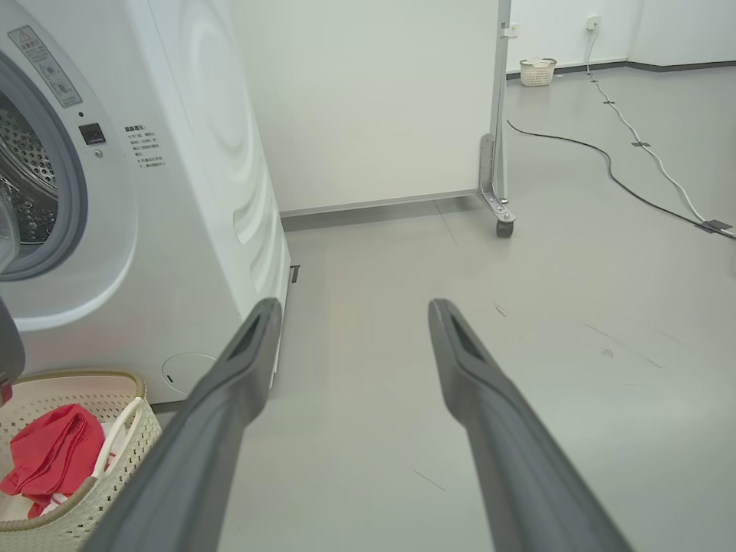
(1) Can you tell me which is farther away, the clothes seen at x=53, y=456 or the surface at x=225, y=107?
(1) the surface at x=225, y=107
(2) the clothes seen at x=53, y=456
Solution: (1)
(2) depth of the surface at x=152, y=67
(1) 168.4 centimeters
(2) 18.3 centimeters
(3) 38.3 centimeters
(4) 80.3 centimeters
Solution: (3)
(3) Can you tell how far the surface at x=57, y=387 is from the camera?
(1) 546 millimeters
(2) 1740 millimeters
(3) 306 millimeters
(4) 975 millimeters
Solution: (1)
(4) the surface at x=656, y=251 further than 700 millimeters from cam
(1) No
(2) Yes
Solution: (2)
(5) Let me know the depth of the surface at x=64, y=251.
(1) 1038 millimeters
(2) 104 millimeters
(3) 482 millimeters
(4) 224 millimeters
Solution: (3)
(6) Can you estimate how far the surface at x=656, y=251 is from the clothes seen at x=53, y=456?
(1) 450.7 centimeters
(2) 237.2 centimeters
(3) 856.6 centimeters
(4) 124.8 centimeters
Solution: (4)
